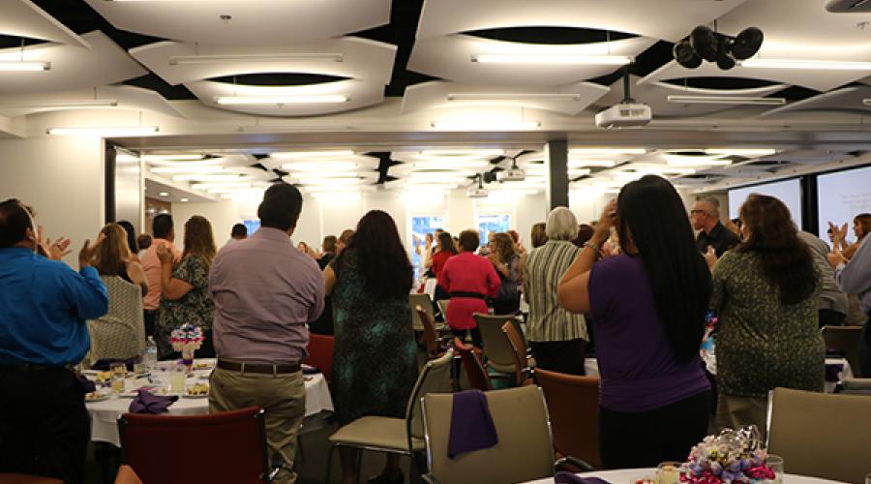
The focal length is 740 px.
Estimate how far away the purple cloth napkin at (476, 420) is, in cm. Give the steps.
Edges: (472, 390), (472, 452)
Actual size ≈ 22.6 cm
Size in pixels = 452 − 390 = 62 px
Depth = focal length × actual size / size in pixels = 740 × 22.6 / 62 = 269.7 cm
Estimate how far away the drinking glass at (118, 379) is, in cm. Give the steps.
Edges: (118, 361), (119, 393)
Actual size ≈ 16.2 cm
Size in pixels = √((119 − 118)² + (393 − 361)²) = 32 px
Depth = focal length × actual size / size in pixels = 740 × 16.2 / 32 = 374.6 cm
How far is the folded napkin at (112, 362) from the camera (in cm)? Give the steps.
Edges: (91, 366), (138, 362)
Actual size ≈ 26.9 cm
Size in pixels = √((138 − 91)² + (366 − 362)²) = 47 px
Depth = focal length × actual size / size in pixels = 740 × 26.9 / 47 = 423.5 cm
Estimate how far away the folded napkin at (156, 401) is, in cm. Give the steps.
Edges: (133, 398), (177, 400)
Actual size ≈ 19.4 cm
Size in pixels = √((177 − 133)² + (400 − 398)²) = 44 px
Depth = focal length × actual size / size in pixels = 740 × 19.4 / 44 = 326.3 cm
